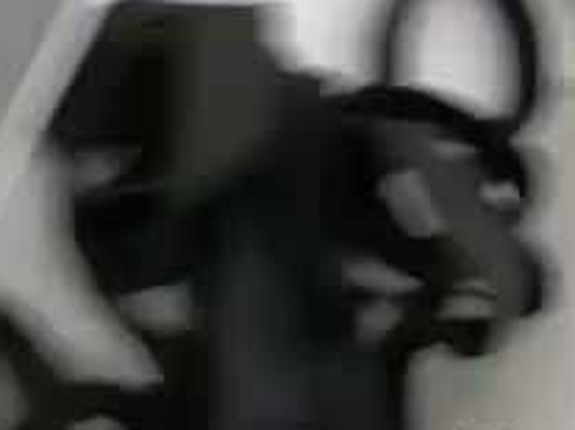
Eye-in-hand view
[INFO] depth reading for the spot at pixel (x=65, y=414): 17.0 centimeters
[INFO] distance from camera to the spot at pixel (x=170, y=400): 17.8 centimeters
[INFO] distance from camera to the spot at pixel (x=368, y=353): 19.3 centimeters
